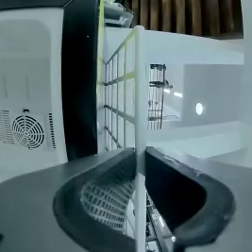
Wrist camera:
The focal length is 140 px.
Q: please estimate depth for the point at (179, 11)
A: I'd say 1.64 m.
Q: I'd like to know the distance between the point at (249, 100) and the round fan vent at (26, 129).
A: It comes to 1.81 m.
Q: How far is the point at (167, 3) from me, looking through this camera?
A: About 1.72 m from the camera.
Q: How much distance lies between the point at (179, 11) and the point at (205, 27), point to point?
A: It comes to 0.50 m.
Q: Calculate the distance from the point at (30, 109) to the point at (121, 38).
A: The distance is about 0.99 m.
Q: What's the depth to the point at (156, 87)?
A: Close to 6.18 m.
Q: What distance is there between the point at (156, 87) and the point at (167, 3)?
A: My estimate is 4.52 m.
